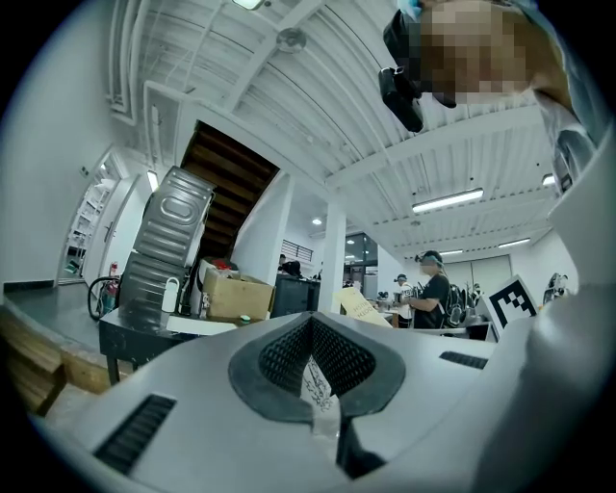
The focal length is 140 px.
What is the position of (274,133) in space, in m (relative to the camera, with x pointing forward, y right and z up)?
(1.536, -0.434, 1.385)

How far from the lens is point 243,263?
88.12 inches

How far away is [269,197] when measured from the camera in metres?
2.337

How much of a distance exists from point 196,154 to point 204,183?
31.71 inches

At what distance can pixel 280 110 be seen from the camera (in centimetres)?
127.9

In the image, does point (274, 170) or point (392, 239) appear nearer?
point (274, 170)

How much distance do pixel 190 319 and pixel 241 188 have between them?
6.587ft

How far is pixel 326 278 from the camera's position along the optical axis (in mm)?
2064

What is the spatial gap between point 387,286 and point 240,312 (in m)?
6.435

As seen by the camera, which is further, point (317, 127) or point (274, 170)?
point (274, 170)

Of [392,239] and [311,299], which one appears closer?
[311,299]

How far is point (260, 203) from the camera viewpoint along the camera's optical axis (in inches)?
101.73

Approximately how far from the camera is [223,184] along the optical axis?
1929mm

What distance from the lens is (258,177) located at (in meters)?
2.106

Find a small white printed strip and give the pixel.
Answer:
(317,386)

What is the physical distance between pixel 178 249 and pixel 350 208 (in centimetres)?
267.3

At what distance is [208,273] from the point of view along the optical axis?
1.187m

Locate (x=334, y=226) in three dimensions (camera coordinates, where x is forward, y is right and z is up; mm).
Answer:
(2280, 400, 271)
